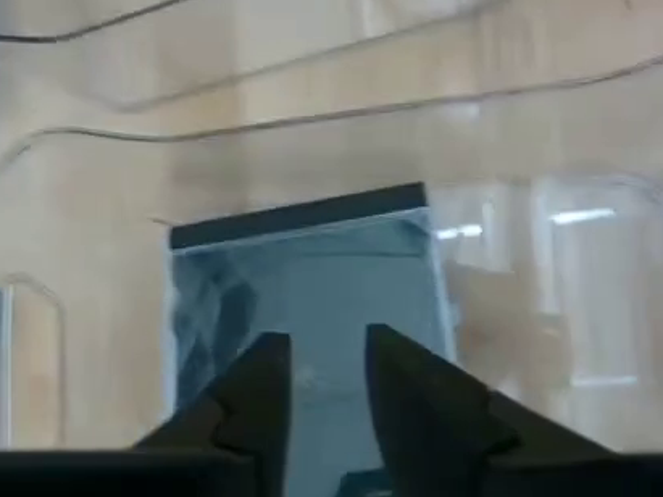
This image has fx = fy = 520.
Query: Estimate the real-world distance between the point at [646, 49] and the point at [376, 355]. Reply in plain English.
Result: 0.209m
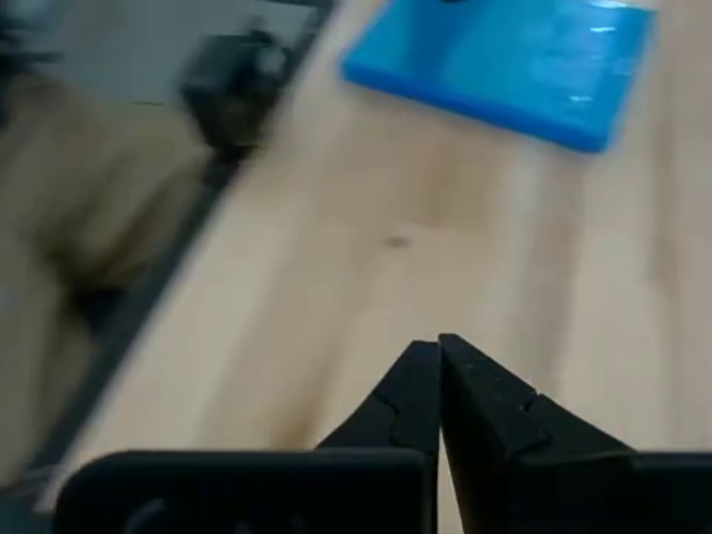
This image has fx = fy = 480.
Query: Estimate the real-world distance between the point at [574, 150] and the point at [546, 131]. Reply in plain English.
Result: 0.020m
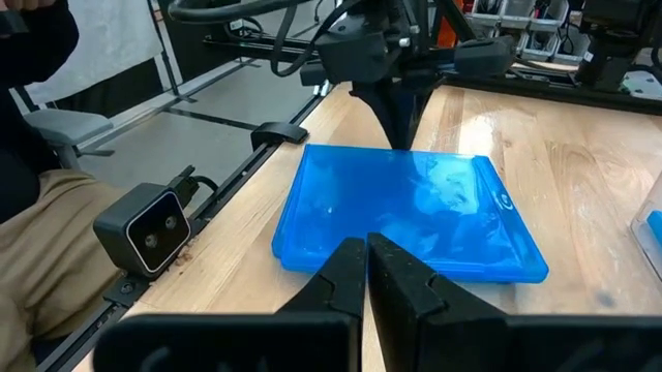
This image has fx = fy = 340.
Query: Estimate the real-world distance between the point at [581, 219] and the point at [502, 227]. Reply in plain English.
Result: 0.081m
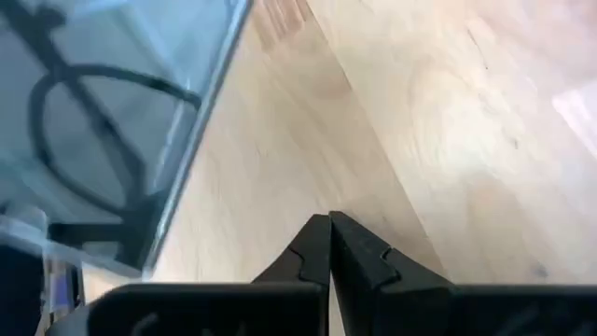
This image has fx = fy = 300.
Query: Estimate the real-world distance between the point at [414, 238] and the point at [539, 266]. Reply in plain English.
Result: 0.032m
